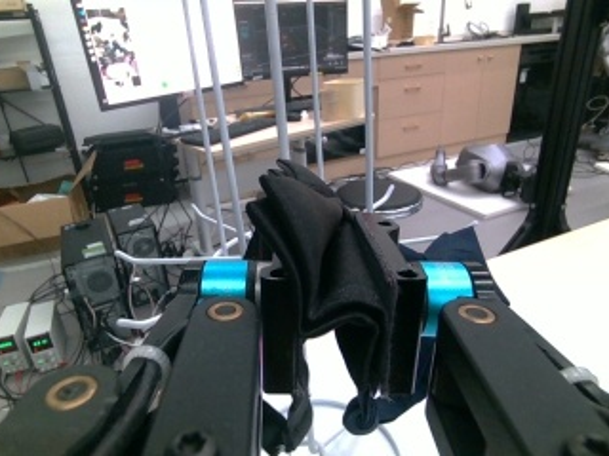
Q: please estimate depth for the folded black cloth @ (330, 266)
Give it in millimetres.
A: 95 mm
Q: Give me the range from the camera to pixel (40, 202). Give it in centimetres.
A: 206.1 cm
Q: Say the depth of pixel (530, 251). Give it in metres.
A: 0.648 m
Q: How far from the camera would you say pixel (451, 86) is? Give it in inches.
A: 122.3 in
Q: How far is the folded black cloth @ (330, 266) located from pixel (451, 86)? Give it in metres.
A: 3.373 m
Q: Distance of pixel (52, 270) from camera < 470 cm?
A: yep
